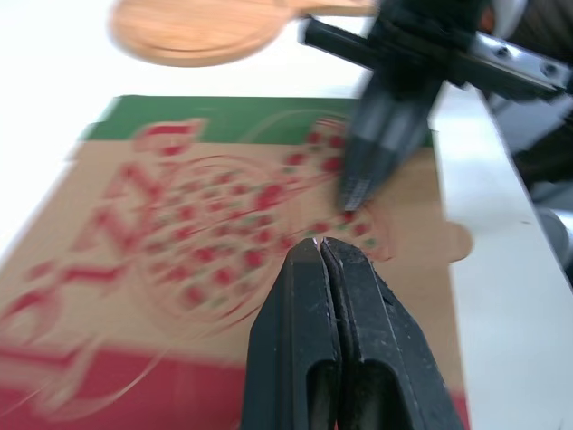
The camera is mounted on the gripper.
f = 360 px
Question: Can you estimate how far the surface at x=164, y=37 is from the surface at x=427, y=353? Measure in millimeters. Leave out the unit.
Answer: 391

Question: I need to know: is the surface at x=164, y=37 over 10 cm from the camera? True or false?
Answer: true

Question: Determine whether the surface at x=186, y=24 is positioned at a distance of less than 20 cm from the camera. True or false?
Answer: false

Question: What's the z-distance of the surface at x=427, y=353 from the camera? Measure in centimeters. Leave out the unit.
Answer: 6.1

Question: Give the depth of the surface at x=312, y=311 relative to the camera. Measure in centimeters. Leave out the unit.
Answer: 6.5

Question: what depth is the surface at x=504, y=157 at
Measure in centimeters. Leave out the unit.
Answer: 26.6

